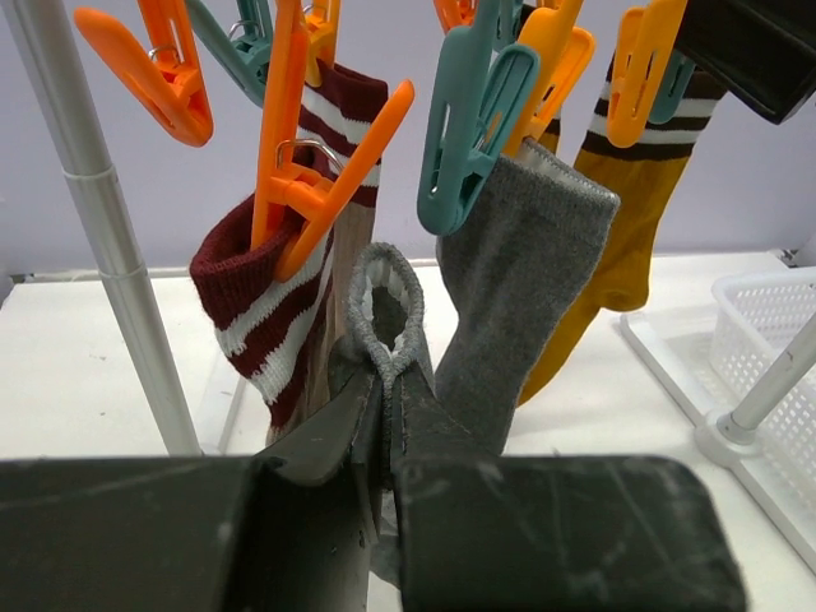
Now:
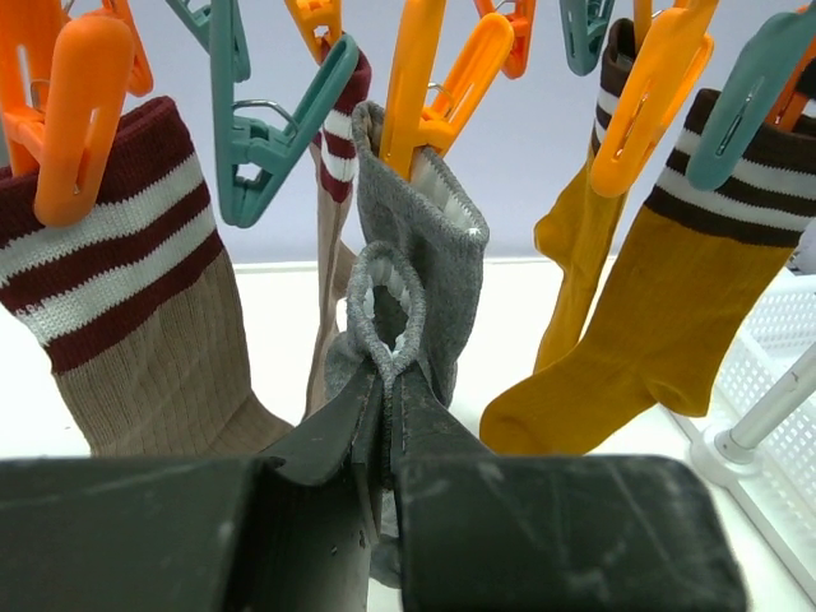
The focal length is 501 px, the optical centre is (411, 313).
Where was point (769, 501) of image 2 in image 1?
[770, 480]
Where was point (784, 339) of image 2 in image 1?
[784, 329]
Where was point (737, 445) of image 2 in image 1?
[738, 426]
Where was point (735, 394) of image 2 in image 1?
[736, 381]
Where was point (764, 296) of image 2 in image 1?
[760, 286]
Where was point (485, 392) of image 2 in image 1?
hidden
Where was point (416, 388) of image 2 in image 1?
on the gripper
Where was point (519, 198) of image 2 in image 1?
hidden
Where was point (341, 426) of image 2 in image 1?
on the gripper
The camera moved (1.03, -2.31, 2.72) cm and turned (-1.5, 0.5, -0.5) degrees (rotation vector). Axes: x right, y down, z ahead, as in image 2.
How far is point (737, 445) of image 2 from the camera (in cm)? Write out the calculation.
In image 1: (738, 426)
Lens distortion: small
With the camera's turn undone = (738, 426) rotated by (1.5, -0.5, 0.5) degrees = (729, 414)
Shift in y = 414 − 445 = -31 px
Pixels from centre = 414 − 313 = 101 px
Depth = (focal length × move down − pixels from centre × move ahead) / shift = (501 × (-2.31) − 101 × 2.72) / (-31) = (-1157.31 − 274.72) / (-31) = -1432.03 / (-31) = 46.2 cm
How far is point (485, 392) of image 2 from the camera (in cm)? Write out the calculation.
In image 1: hidden, so can't triangulate
Estimated depth ≈ 53.5 cm
